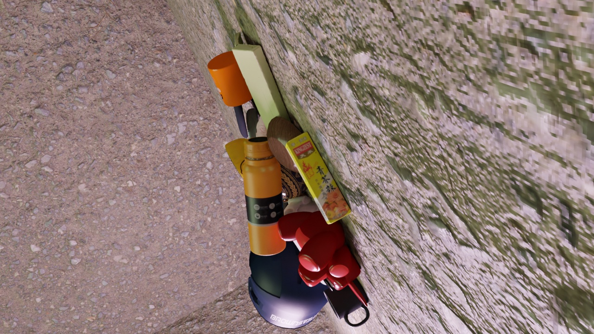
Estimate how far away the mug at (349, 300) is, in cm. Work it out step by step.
Opposite edges: (331, 287), (352, 326)
True size across the line of sight ≈ 10.0 cm
Apparent size = √((352 - 331)² + (326 - 287)²) = 44 px
Focal length ≈ 430 px
Distance from the camera = focal length × true size / apparent size = 430 × 10.0 / 44 = 97.7 cm
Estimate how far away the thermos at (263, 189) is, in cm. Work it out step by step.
Opposite edges: (257, 137), (270, 255)
True size across the line of sight ≈ 24.0 cm
Apparent size = √((270 - 257)² + (255 - 137)²) = 119 px
Distance from the camera = focal length × true size / apparent size = 430 × 24.0 / 119 = 86.7 cm
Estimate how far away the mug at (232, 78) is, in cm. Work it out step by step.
Opposite edges: (218, 55), (240, 105)
True size across the line of sight ≈ 12.4 cm
Apparent size = √((240 - 218)² + (105 - 55)²) = 55 px
Distance from the camera = focal length × true size / apparent size = 430 × 12.4 / 55 = 96.9 cm
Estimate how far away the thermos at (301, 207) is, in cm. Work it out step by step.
Opposite edges: (314, 201), (294, 244)
True size across the line of sight ≈ 10.7 cm
Apparent size = √((314 - 294)² + (244 - 201)²) = 47 px
Distance from the camera = focal length × true size / apparent size = 430 × 10.7 / 47 = 97.9 cm
